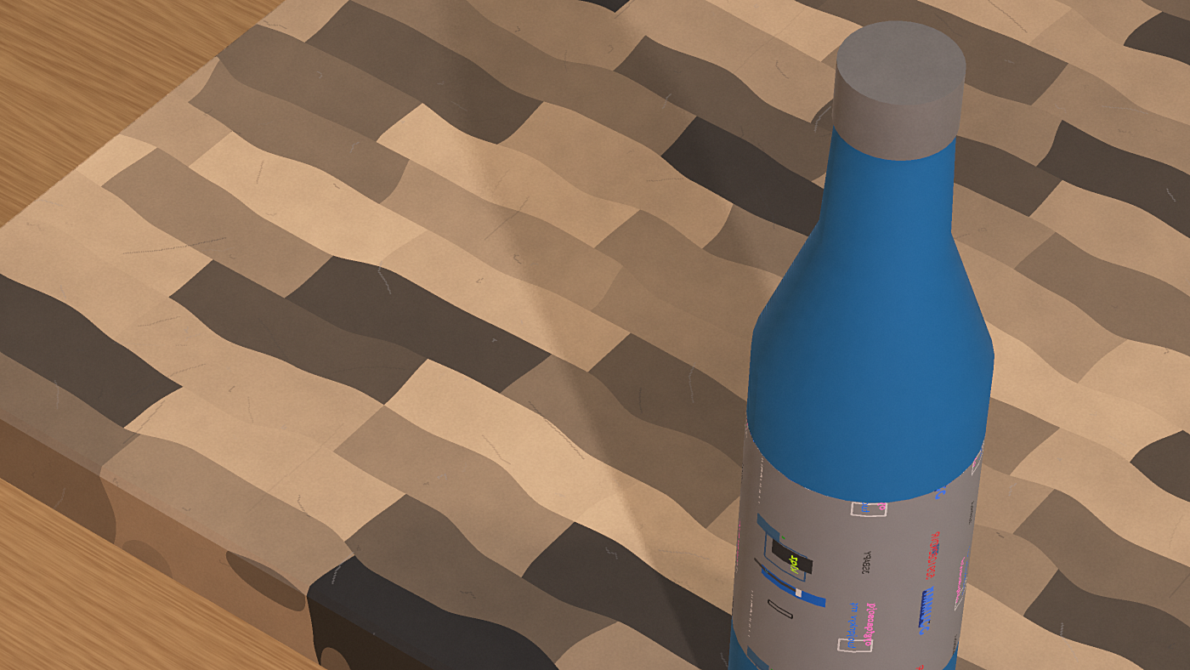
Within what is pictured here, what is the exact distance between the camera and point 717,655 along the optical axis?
1.159 m

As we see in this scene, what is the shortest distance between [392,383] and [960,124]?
0.209 metres

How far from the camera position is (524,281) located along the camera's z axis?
4.145 feet

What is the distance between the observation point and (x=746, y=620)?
1.098m

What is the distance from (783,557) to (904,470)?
4.8 centimetres

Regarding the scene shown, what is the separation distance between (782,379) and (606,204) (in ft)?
0.867

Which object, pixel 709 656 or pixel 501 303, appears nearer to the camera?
pixel 709 656

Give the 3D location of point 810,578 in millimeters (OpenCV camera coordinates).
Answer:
(54, 61, 1066)

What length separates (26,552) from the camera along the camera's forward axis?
203.4 centimetres

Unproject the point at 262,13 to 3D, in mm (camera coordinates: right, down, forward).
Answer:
(-182, -176, 2325)

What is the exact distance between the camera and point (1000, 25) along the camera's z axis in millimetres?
1354

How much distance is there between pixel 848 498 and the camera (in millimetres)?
1042

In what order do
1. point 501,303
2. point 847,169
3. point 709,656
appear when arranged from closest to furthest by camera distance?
point 847,169, point 709,656, point 501,303

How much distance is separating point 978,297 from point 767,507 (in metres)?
0.220

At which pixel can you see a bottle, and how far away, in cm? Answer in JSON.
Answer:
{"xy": [868, 389], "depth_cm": 102.2}

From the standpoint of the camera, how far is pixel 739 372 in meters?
1.238

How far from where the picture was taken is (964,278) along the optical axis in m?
1.028

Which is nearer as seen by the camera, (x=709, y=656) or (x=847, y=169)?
(x=847, y=169)
